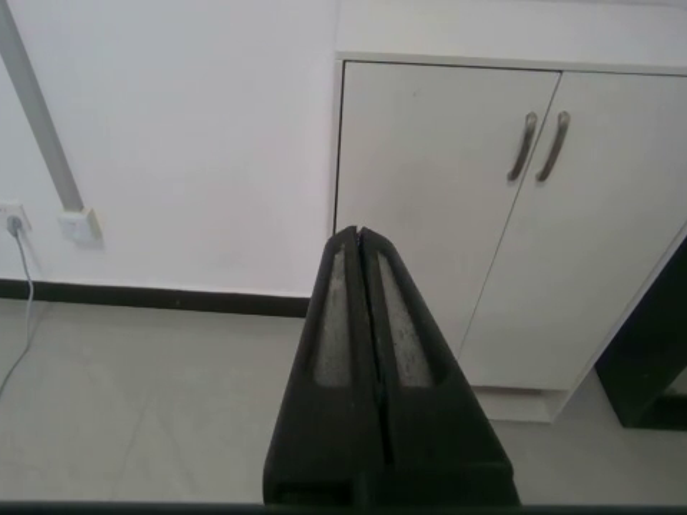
The distance from the camera to the spot at column 85, row 199 is 1004 mm.
In terms of distance to the camera, between the spot at column 264, row 398 and the spot at column 627, row 100 the larger belongs to the spot at column 264, row 398.
The camera's distance to the spot at column 507, row 309 comes out to 813 mm.
The spot at column 232, row 414 sits 1025 mm from the camera.
